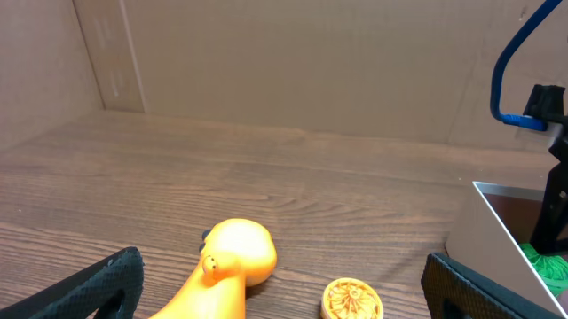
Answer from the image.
Prompt: Does the yellow disc appear on the right-hand side relative to the gripper?
a) No b) Yes
Response: b)

Prompt: How far forward along the tool axis does the yellow disc sit relative to the gripper's fingertips?
a) 20.1 cm b) 10.1 cm
Response: b)

Prompt: Does the orange toy seen at 237,260 lie closer than 10 cm to the tips of the claw?
a) Yes b) No
Response: b)

